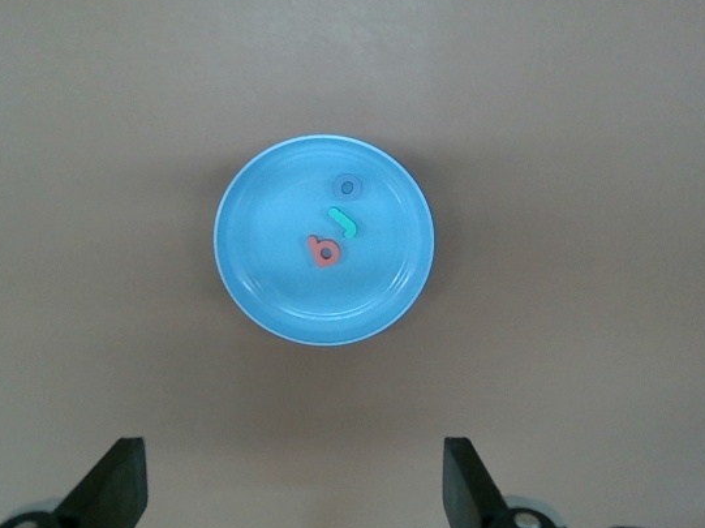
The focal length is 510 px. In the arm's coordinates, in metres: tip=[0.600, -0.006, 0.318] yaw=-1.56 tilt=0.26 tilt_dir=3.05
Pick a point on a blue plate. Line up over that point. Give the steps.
Blue plate: pixel (326, 231)
Going straight down, the gripper lands at: (326, 207)
Error right in the picture ≈ 0.001 m
Error up in the picture ≈ -0.022 m
Picture right, in the arm's axes = (cos(yaw), sin(yaw)) = (cos(-1.56), sin(-1.56)) = (0.011, -1.000)
Picture up, in the arm's axes = (-sin(yaw), cos(yaw)) = (1.000, 0.011)
Move = error right × picture right + error up × picture up = 0.001 × (0.011, -1.000) + (-0.022) × (1.000, 0.011) = (-0.022, -0.001) m
Target = tip + move = (0.600, -0.006) + (-0.022, -0.001) = (0.578, -0.007) m
Distance to move = √((-0.022)² + (-0.001)²) = 0.022 m
Lined up before moving (within 0.02 m)? 0.022 ≥ 0.02, so no
